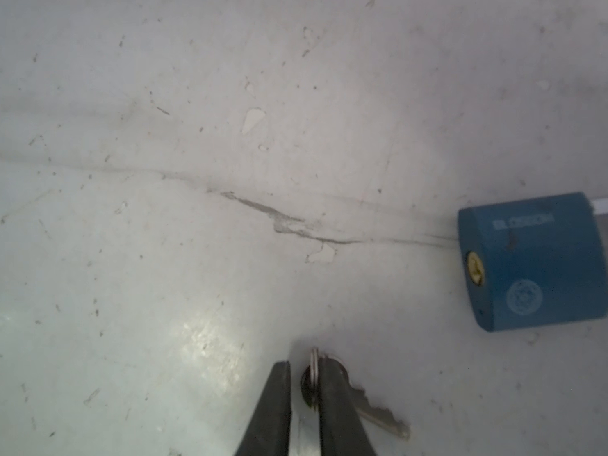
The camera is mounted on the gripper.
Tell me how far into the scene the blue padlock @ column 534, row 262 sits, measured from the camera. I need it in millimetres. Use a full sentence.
The range from the camera to the blue padlock @ column 534, row 262 is 84 millimetres.
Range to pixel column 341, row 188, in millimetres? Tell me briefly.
Pixel column 341, row 188 is at a depth of 103 millimetres.
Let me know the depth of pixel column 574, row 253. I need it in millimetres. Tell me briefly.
Pixel column 574, row 253 sits 84 millimetres from the camera.
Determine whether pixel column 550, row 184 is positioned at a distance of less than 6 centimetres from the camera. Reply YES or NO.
NO.
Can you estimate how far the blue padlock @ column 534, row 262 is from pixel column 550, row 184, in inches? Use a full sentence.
A straight line from pixel column 550, row 184 to the blue padlock @ column 534, row 262 would be 1.3 inches long.
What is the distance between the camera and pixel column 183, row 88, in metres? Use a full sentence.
Pixel column 183, row 88 lies at roughly 0.108 metres from the camera.
